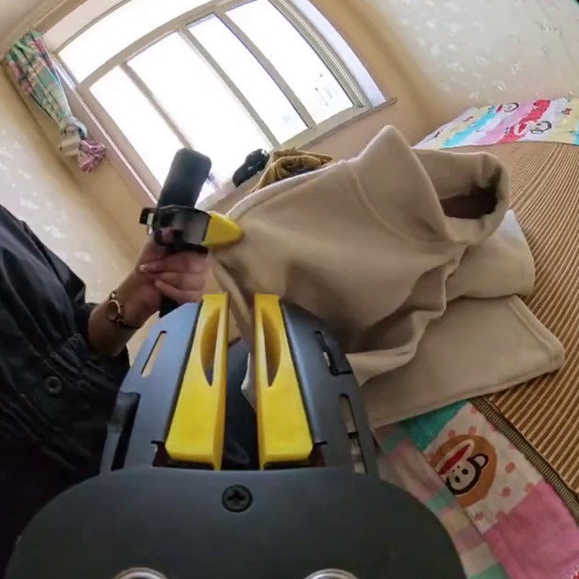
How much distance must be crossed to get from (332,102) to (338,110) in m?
0.088

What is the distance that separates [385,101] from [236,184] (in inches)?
55.93

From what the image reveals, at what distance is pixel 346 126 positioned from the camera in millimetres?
1805

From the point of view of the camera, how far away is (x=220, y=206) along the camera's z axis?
1.823 meters

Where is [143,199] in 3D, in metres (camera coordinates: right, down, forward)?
(-1.067, -0.706, 1.639)

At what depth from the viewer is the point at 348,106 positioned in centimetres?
191.5

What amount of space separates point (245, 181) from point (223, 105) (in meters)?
0.696

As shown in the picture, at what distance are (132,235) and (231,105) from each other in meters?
1.320

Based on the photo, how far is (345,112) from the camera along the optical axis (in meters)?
1.861

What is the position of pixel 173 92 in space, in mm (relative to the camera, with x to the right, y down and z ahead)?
(-831, -1617, 1553)

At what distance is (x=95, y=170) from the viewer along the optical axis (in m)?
1.401

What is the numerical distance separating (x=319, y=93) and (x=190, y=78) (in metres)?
1.072

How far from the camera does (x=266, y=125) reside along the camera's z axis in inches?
71.01

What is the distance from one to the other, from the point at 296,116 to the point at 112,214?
5.507 ft

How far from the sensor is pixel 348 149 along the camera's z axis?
6.101ft

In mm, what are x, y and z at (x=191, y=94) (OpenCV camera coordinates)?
(-697, -1584, 1600)

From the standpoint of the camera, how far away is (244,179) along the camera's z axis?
1780 mm

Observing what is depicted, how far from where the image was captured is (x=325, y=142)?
182.0 centimetres
